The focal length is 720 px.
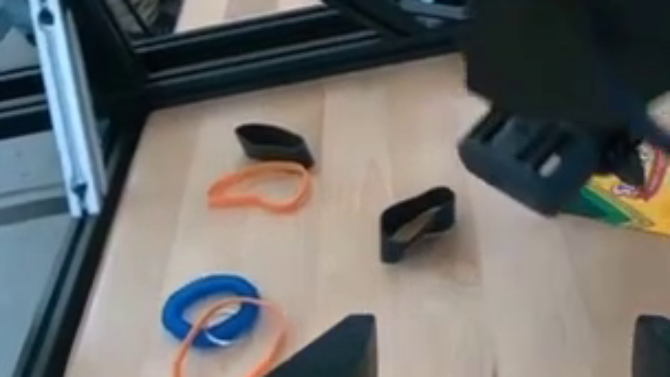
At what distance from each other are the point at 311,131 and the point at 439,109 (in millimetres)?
91

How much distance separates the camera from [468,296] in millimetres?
372

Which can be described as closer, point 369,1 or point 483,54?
point 483,54

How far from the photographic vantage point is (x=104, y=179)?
525 millimetres

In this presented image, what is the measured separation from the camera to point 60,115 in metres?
0.507

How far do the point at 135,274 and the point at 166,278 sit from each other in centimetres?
2.2

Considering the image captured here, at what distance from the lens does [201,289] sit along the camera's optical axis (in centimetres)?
41.7

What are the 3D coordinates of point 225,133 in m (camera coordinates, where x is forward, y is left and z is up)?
(0.536, 0.076, 0.039)

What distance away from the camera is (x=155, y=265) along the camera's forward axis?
0.457 meters

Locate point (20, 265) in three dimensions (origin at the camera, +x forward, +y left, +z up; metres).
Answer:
(1.829, 0.737, -0.188)

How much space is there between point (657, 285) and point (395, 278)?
0.140 meters

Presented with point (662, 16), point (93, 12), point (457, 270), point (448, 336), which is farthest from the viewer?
point (93, 12)

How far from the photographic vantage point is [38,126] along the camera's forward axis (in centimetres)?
59.8

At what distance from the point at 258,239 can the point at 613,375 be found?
0.225 m

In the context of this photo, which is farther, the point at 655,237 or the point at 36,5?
the point at 36,5

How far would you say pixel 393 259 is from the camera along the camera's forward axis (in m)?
0.399

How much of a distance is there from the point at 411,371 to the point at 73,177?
0.919ft

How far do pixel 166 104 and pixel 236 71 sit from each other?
63 millimetres

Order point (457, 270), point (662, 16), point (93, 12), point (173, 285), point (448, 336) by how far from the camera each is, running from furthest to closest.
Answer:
point (93, 12) → point (173, 285) → point (457, 270) → point (448, 336) → point (662, 16)

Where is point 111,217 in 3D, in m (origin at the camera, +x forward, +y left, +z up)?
(0.508, 0.147, -0.020)

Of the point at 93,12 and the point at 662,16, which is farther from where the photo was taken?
the point at 93,12

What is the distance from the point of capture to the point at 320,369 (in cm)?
8.2

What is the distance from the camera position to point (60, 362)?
42.5 cm
